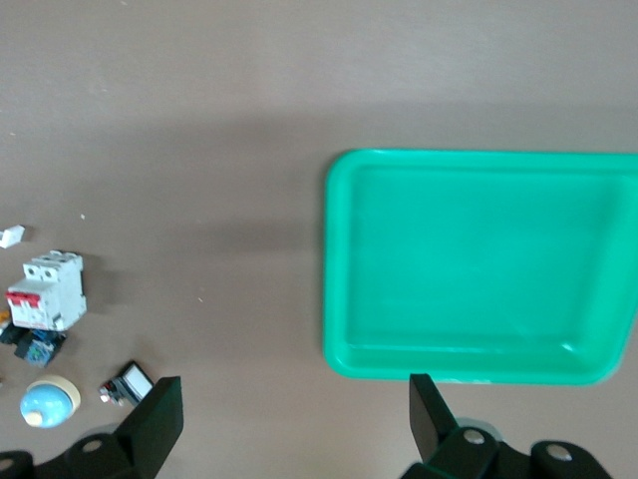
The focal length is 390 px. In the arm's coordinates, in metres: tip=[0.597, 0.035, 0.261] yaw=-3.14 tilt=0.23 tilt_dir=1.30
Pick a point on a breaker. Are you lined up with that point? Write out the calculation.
Breaker: at (47, 301)
Going straight down, the gripper lands at: (323, 215)
Offset right in the image ≈ -0.281 m
Offset up in the image ≈ -0.075 m
Image right, in the arm's axes = (cos(yaw), sin(yaw)) = (cos(-3.14), sin(-3.14)) = (-1.000, -0.002)
Image up, in the arm's axes = (-sin(yaw), cos(yaw)) = (0.002, -1.000)
Move = offset right * image right + offset up * image up = -0.281 * (-1.000, -0.002) + (-0.075) * (0.002, -1.000) = (0.281, 0.076) m
New position = tip + move = (0.597, 0.035) + (0.281, 0.076) = (0.878, 0.111) m
Length of the move = sqrt(0.281^2 + 0.076^2) = 0.291 m
Lined up (within 0.02 m)? 0.291 >= 0.02, so no
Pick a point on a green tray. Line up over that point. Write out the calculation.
Green tray: at (481, 266)
Going straight down, the gripper lands at: (323, 215)
Offset right in the image ≈ 0.174 m
Offset up in the image ≈ -0.059 m
Image right, in the arm's axes = (cos(yaw), sin(yaw)) = (cos(-3.14), sin(-3.14)) = (-1.000, -0.002)
Image up, in the arm's axes = (-sin(yaw), cos(yaw)) = (0.002, -1.000)
Move = offset right * image right + offset up * image up = 0.174 * (-1.000, -0.002) + (-0.059) * (0.002, -1.000) = (-0.174, 0.059) m
New position = tip + move = (0.597, 0.035) + (-0.174, 0.059) = (0.423, 0.094) m
Length of the move = sqrt((-0.174)^2 + 0.059^2) = 0.184 m
Already lined up (within 0.02 m)? 0.184 >= 0.02, so no
